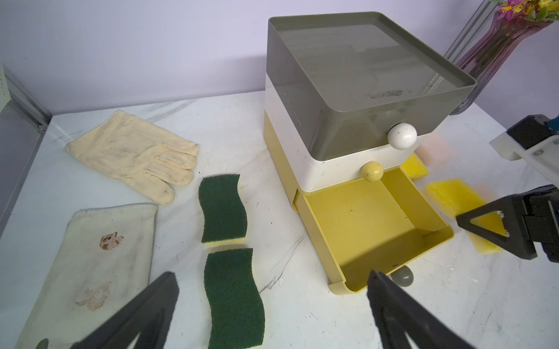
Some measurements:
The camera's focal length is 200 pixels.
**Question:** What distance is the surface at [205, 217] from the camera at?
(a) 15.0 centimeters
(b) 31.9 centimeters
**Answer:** b

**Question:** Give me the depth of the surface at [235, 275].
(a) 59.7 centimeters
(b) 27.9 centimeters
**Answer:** b

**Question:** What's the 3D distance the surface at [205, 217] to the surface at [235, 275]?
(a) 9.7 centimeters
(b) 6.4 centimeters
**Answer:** a

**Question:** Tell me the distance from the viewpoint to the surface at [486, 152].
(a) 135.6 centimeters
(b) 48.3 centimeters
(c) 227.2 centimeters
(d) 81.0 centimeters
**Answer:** b

